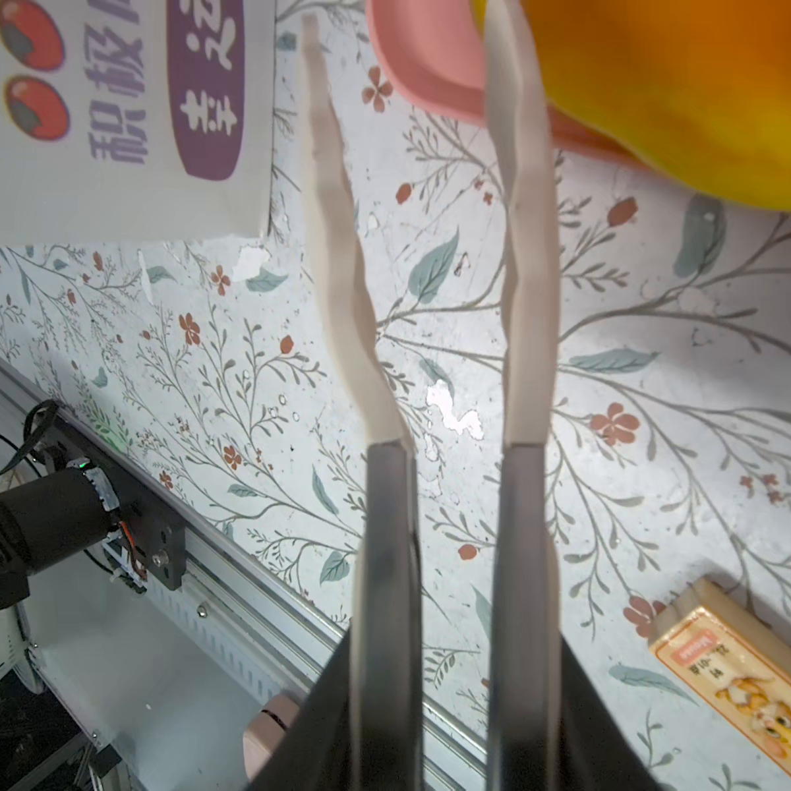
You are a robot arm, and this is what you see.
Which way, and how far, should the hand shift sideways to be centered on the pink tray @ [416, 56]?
left: 1.1 cm
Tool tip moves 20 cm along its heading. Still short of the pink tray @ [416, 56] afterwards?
no
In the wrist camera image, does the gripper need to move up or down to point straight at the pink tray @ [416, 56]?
up
